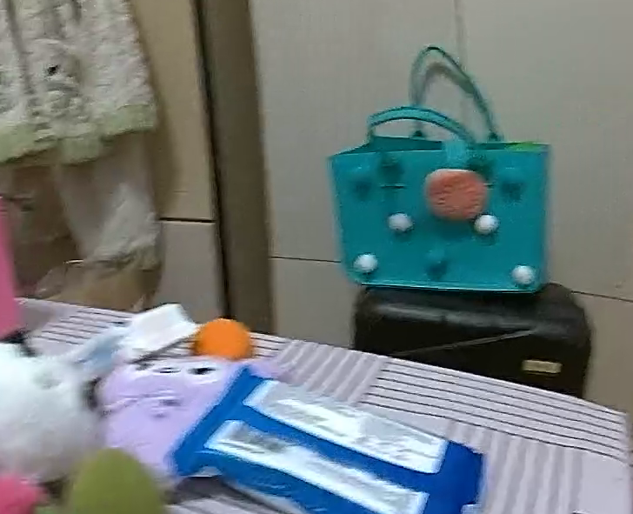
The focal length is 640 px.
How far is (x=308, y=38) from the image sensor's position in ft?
3.480

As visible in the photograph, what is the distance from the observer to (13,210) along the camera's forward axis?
1428mm

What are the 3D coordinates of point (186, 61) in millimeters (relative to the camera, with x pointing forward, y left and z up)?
(1258, 240, 402)

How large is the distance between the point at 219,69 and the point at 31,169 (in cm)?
48.0

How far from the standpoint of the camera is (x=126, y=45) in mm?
1154

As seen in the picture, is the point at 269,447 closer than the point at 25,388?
No

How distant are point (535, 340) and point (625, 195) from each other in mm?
320

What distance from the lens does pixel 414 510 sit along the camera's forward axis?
0.797 ft

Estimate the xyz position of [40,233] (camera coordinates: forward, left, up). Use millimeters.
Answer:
(1456, 649, 73)

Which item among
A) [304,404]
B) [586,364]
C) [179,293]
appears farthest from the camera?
[179,293]

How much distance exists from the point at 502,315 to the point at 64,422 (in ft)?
2.382

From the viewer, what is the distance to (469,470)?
27.3 cm

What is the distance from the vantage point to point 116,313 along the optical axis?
49.0 cm

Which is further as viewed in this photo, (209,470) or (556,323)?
(556,323)

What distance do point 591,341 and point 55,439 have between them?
30.70 inches

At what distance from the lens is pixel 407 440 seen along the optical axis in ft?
0.940

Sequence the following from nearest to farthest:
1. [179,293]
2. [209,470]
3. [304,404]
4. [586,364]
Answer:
[209,470]
[304,404]
[586,364]
[179,293]

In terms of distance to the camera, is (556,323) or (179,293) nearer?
(556,323)

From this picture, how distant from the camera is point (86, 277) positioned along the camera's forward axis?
123.0cm

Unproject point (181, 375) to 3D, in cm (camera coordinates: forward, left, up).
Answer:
(30.8, 6.6, -5.7)

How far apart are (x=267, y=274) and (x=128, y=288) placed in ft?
1.122

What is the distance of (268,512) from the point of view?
0.259 m

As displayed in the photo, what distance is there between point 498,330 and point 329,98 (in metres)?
0.472
